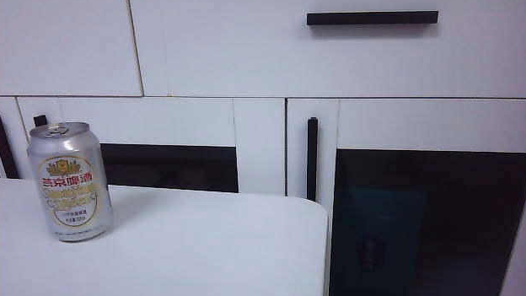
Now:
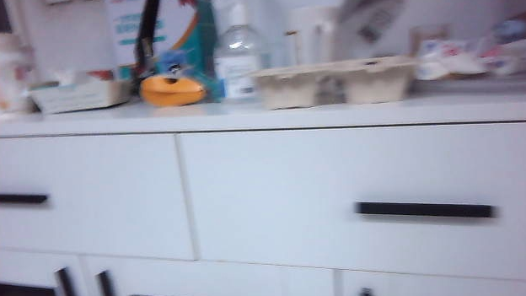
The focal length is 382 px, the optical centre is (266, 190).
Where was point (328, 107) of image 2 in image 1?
out of view
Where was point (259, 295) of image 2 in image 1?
[207, 134]
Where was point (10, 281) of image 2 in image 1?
out of view
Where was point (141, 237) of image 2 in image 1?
[81, 70]
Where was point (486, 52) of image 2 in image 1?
out of view
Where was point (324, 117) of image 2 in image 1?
out of view
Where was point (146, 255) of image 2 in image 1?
[87, 92]
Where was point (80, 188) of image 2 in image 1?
[13, 12]
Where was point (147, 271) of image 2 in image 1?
[89, 113]
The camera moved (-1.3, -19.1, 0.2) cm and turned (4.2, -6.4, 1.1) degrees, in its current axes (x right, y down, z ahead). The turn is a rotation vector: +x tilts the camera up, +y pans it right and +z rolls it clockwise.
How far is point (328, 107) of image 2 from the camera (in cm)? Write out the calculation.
Same point in image 1: out of view, so can't triangulate
Depth by eye ≈ 45.6 cm
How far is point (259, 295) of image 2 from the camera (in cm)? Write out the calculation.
Same point in image 1: (207, 134)
Lens distortion: small
Corrected for the turn = (207, 134) rotated by (-4.2, 6.4, -1.1) degrees = (250, 164)
Shift in y = 164 − 295 = -131 px
Pixels from centre = 164 − 190 = -26 px
Depth = (focal length × move down − pixels from centre × move ahead) ÷ shift = (382 × (-19.1) − (-26) × 0.2) ÷ (-131) = (-7296.2 − (-5.2)) ÷ (-131) = -7291 ÷ (-131) = 55.7 cm
